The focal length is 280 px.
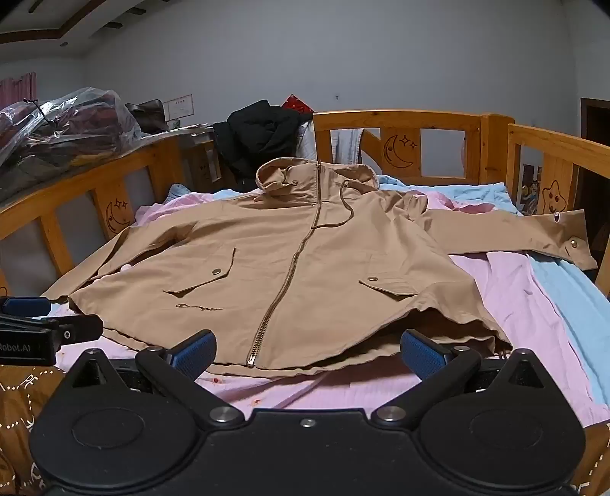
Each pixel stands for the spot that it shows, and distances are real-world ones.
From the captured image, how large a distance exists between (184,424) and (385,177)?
0.783 meters

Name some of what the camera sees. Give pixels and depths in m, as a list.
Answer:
- tan hooded jacket [305, 248]: 0.475 m

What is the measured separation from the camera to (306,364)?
250 millimetres

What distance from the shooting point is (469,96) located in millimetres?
1775

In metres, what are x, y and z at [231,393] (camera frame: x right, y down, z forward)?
(-0.067, 0.119, 0.234)

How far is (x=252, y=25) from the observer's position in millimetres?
1760

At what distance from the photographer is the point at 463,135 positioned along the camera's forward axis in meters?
0.669

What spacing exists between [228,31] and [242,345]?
2.633 m

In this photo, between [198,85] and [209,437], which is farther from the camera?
[198,85]

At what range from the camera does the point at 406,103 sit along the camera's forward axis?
1.915 meters

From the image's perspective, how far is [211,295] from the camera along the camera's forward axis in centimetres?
38.1

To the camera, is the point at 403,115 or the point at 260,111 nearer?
the point at 403,115

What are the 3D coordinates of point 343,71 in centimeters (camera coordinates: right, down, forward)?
(29.4, -149.5, 188.1)

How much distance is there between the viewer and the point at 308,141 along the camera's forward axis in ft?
3.573

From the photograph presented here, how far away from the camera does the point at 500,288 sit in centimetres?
31.7

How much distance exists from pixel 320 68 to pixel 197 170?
5.061 ft

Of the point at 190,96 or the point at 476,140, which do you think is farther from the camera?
the point at 190,96

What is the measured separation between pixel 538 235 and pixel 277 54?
2.296m
